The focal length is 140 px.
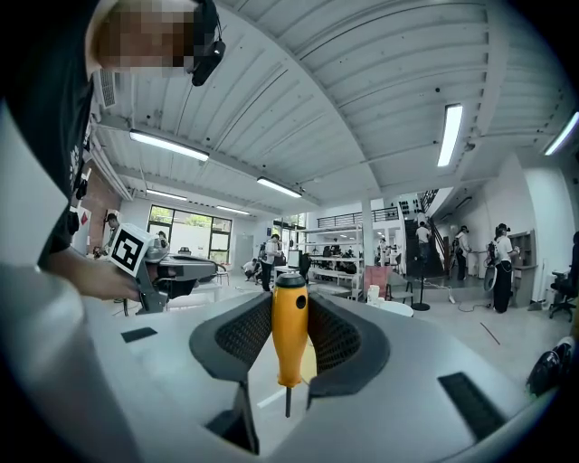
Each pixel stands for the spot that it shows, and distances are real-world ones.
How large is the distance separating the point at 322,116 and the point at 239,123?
3.827ft

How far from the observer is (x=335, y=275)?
3.265m

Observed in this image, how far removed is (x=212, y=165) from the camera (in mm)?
2624

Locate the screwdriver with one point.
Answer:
[289, 329]

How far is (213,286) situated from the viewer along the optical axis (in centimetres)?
140.2

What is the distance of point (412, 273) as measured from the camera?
3660 mm

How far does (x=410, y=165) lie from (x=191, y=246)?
761.8cm

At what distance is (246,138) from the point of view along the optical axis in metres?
1.957

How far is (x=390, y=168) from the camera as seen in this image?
7.895ft

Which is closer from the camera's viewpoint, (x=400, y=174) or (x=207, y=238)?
(x=400, y=174)

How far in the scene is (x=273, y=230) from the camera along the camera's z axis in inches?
225.66

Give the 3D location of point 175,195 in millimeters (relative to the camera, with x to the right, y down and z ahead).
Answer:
(-3546, -1000, 3493)

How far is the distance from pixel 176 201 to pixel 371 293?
655.6 centimetres

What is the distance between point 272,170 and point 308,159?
0.870 meters

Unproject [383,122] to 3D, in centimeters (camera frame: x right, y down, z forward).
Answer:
(128.9, -146.2, 140.3)

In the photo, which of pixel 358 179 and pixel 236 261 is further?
pixel 236 261

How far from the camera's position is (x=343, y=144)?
6.473 ft

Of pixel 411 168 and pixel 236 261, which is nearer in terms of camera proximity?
pixel 411 168
